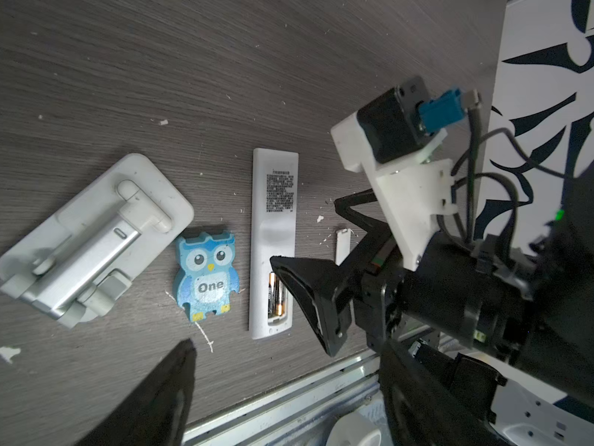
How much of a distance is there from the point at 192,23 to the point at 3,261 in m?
0.205

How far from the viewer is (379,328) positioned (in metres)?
0.155

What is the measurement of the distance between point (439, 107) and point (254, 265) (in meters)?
0.191

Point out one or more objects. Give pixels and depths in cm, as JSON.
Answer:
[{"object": "phone stand", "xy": [94, 239], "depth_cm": 15.8}]

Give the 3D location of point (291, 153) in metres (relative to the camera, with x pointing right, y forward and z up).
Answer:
(-0.005, 0.255, 0.068)

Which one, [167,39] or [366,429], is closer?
[167,39]

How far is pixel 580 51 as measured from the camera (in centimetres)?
53.7

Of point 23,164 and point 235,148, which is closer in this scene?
point 23,164

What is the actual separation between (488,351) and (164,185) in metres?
0.231

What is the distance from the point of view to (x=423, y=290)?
15.3cm

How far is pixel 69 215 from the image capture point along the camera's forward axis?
0.515 feet

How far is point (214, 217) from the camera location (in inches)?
9.04

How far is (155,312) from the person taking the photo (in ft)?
0.688

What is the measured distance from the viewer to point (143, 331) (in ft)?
0.677

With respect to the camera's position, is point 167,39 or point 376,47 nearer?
point 167,39

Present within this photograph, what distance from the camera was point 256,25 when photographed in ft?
0.748

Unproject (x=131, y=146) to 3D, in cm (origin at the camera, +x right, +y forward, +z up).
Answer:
(-12.7, 18.2, 5.5)

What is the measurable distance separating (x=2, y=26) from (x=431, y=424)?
0.270 meters
